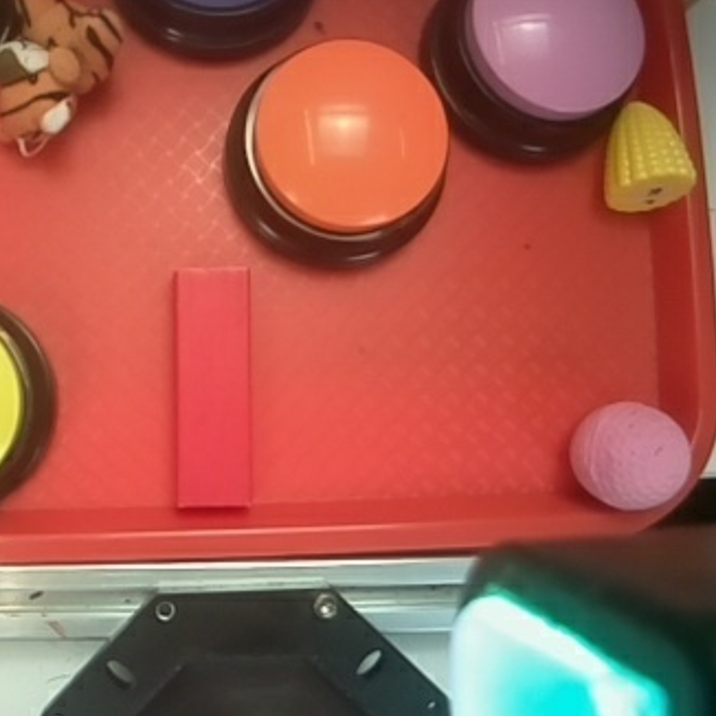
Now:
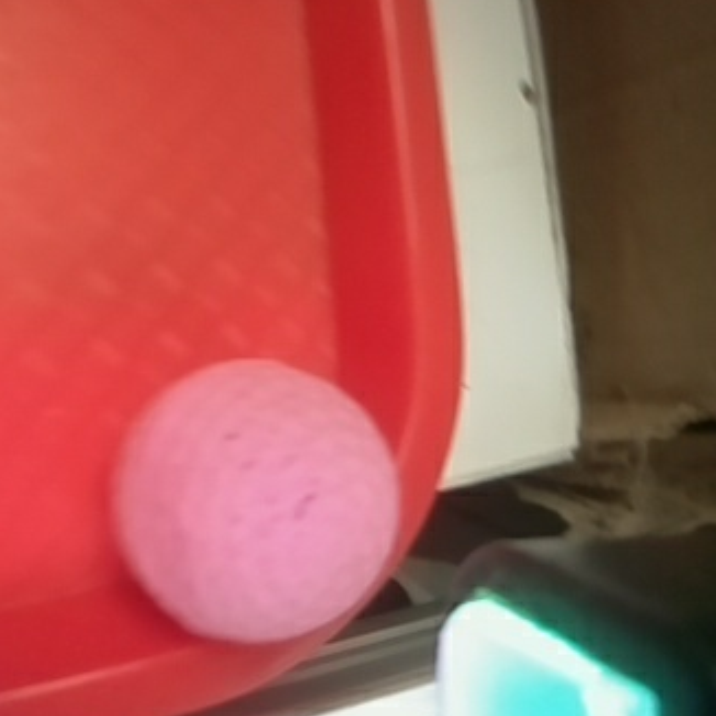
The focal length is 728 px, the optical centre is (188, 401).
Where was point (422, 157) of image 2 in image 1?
[706, 322]
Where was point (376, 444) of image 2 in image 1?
[683, 437]
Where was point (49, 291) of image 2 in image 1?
[541, 368]
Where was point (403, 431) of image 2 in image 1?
[692, 437]
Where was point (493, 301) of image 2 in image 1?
out of view
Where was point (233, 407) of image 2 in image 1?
[630, 416]
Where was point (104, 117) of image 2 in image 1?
[566, 299]
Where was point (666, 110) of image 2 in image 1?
out of view
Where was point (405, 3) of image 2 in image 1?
[702, 256]
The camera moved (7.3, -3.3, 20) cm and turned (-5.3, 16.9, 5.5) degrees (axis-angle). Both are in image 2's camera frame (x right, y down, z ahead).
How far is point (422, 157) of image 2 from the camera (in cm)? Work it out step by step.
In image 1: (706, 322)
Lens distortion: too large to triangulate
Depth ~ 12.5 cm
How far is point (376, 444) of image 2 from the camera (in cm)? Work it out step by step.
In image 1: (683, 437)
Lens distortion: too large to triangulate
Depth ~ 10.3 cm
